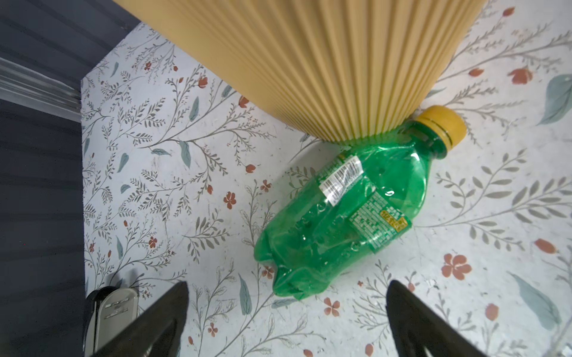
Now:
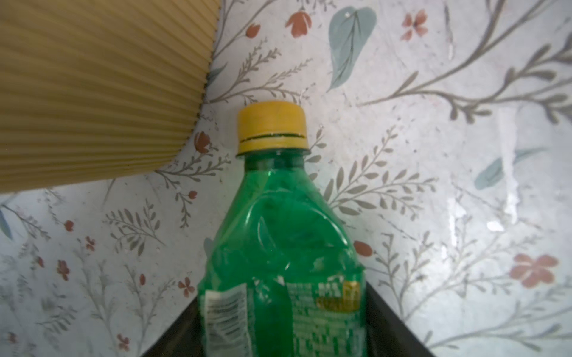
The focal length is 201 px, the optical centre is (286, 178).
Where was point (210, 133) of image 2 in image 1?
hidden
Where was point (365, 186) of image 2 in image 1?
[558, 199]
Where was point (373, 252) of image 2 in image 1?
[555, 251]
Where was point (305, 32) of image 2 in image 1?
[524, 82]
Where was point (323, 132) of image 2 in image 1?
[524, 152]
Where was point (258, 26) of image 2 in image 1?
[482, 70]
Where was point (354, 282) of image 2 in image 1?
moved
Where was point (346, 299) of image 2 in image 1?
moved
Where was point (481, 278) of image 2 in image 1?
out of view
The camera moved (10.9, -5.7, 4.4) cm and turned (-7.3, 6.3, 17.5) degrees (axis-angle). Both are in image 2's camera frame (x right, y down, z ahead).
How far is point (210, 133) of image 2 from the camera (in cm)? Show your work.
In image 1: hidden, so can't triangulate
Estimated depth ≈ 11.4 cm
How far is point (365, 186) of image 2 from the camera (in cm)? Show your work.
In image 1: (558, 199)
Lens distortion: small
Without the rotation = (558, 199) rotated by (7.3, -6.3, -17.5) degrees = (499, 102)
Shift in x = 499 − 365 = 134 px
Pixels from centre = 499 − 286 = 213 px
Depth = (focal length × move right − pixels from centre × move ahead) / shift = (201 × 10.9 − 213 × 4.4) / 134 = (2190.9 − 937.2) / 134 = 1253.7 / 134 = 9.4 cm
